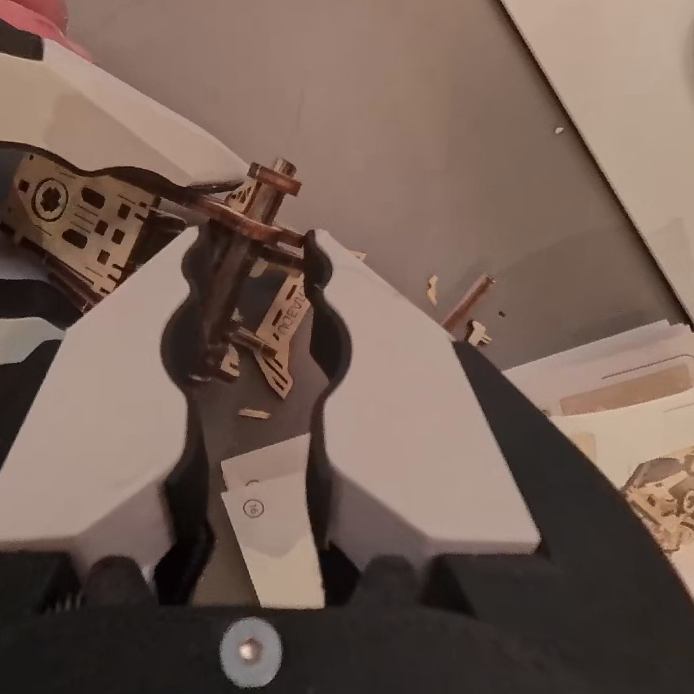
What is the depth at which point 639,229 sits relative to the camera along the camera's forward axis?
0.662 feet

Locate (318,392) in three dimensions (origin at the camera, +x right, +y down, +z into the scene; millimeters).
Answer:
(-13, 14, 194)

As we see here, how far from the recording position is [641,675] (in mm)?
62

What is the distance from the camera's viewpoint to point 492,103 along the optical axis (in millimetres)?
196

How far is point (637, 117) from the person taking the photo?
0.654 ft

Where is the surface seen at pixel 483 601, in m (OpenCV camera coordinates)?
(0.013, 0.027, 0.064)

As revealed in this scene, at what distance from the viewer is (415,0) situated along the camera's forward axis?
0.190 meters

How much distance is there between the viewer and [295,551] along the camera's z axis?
0.177 meters

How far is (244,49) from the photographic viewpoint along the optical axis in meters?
0.183

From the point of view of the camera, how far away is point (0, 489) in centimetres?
6.4

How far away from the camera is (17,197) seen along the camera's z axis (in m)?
0.146
